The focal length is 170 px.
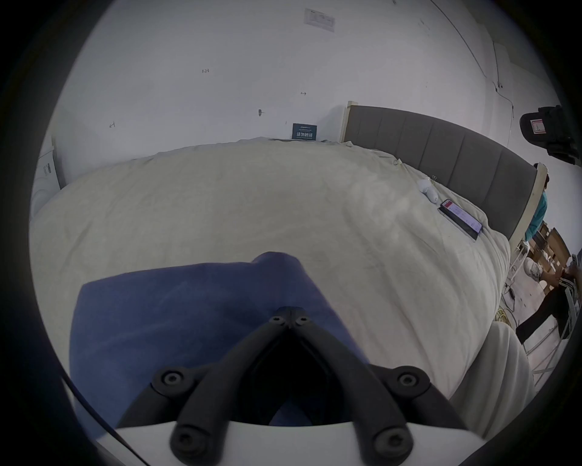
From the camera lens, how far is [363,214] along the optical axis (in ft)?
0.973

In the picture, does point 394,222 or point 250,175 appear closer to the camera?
point 394,222

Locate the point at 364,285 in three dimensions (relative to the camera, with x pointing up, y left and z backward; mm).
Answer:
(-60, -85, -182)

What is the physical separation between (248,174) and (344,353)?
395 millimetres

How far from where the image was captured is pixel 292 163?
48.0cm

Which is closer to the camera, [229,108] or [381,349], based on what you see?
[381,349]

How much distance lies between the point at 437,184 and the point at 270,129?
0.964m

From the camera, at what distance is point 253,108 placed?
0.844 meters

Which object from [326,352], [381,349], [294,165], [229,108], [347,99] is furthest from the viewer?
[347,99]

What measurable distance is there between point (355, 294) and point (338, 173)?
1.191ft

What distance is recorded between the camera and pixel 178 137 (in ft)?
2.541

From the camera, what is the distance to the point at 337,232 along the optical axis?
249 mm

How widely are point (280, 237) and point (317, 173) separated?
271mm

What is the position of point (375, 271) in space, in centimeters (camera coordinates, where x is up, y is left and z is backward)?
(-4.8, -10.6, -19.9)

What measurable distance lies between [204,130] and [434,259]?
116.5 cm

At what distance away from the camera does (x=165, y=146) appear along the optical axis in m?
0.768

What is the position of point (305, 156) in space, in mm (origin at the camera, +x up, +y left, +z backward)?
(273, -50, -567)

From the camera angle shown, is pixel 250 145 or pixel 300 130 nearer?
pixel 250 145

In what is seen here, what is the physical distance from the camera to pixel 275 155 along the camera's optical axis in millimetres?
543

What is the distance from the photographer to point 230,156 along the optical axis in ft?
1.684

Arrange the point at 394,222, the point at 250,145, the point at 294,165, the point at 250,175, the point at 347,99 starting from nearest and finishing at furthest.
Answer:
the point at 394,222 → the point at 250,175 → the point at 294,165 → the point at 250,145 → the point at 347,99

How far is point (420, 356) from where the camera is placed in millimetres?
116

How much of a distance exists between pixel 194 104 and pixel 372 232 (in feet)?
3.623
